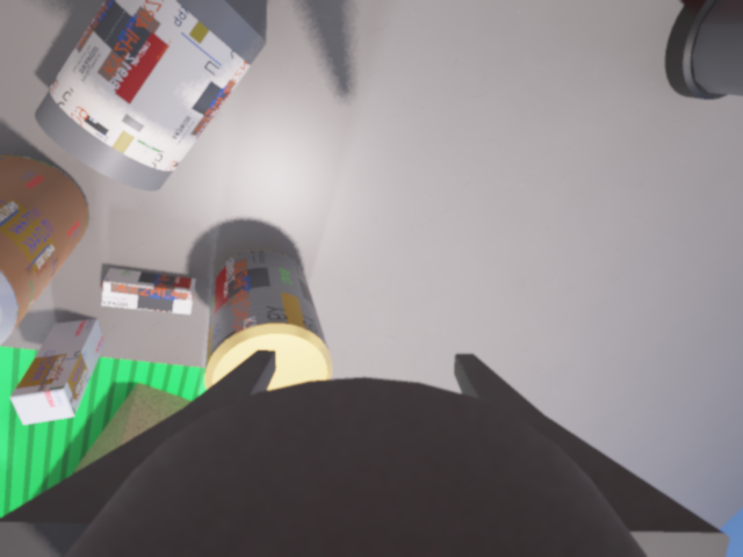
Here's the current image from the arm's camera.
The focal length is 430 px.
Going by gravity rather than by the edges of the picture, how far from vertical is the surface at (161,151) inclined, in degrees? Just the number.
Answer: 47
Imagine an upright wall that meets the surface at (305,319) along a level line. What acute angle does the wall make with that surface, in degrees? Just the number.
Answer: 0
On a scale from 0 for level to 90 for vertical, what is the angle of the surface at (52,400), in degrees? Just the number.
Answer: 0
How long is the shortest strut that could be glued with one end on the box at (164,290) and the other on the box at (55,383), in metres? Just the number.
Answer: 0.025
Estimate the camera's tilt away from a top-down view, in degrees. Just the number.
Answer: 33
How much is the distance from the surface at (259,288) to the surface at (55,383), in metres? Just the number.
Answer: 0.132
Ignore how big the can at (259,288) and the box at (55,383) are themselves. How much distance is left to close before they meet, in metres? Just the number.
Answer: 0.082
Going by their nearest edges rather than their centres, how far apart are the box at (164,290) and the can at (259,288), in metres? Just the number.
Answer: 0.012
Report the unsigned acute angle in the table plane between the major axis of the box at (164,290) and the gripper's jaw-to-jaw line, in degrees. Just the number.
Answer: 16
